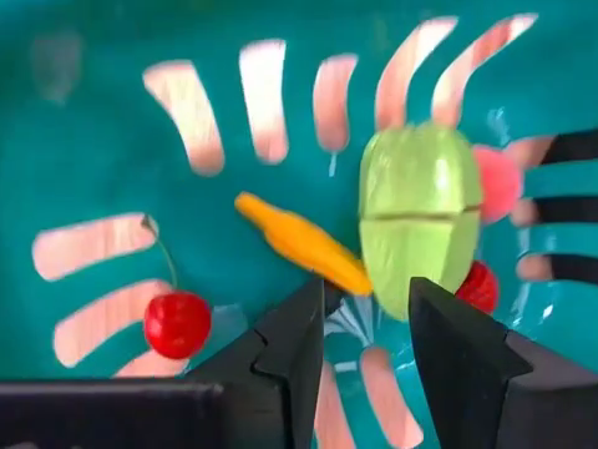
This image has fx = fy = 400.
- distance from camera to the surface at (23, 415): 37 mm
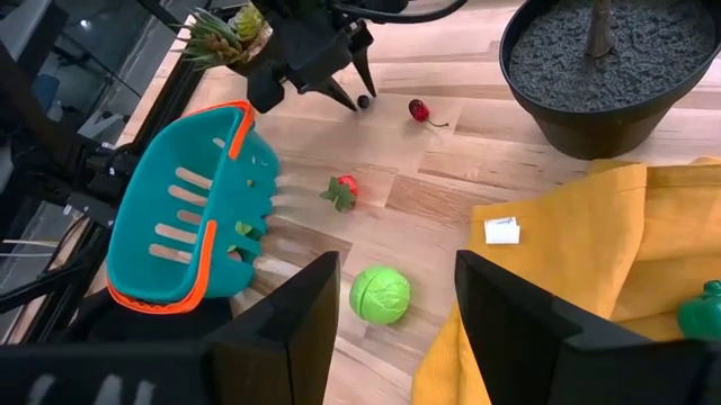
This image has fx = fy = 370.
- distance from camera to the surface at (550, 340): 60 mm
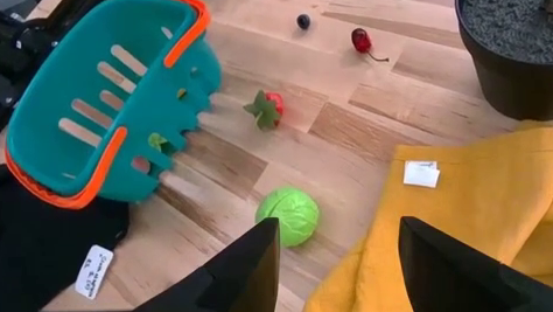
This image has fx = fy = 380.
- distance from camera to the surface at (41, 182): 368 mm
